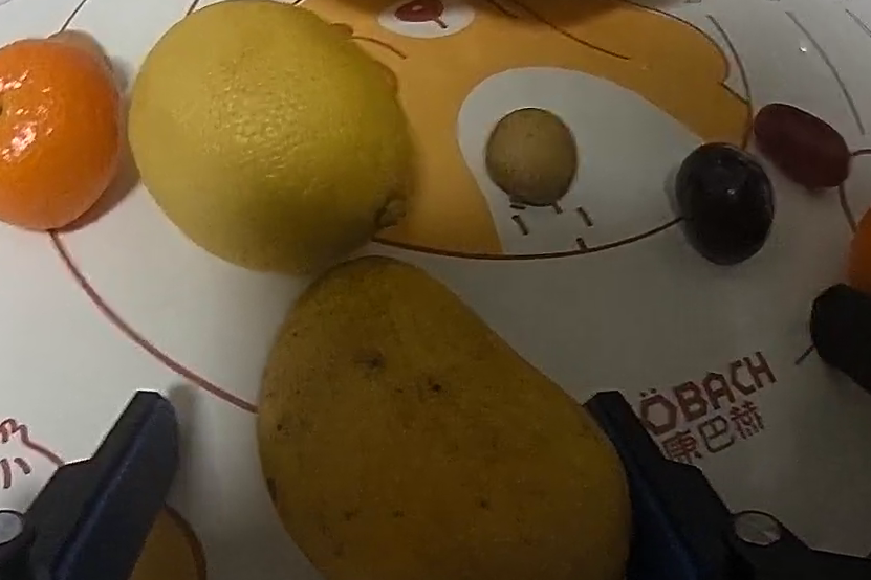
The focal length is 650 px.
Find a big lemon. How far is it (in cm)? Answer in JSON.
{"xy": [269, 133], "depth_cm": 11.0}
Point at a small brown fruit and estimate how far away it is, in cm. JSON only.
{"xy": [531, 156], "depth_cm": 14.7}
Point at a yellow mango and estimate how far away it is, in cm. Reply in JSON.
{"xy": [437, 452], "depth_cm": 8.5}
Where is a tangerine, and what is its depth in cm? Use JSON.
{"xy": [34, 133], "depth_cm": 12.8}
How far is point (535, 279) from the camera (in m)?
0.14
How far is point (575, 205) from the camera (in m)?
0.16
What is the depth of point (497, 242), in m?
0.15
